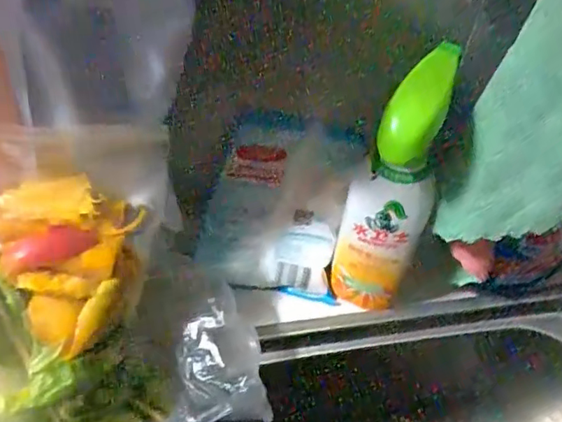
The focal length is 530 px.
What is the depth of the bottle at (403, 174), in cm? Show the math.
Opposite edges: (454, 42), (346, 302)
True size ≈ 21.2 cm
Size in the image = √((454 − 346)² + (302 − 42)²) = 282 px
Distance from the camera = focal length × true size / size in the image = 530 × 21.2 / 282 = 39.8 cm
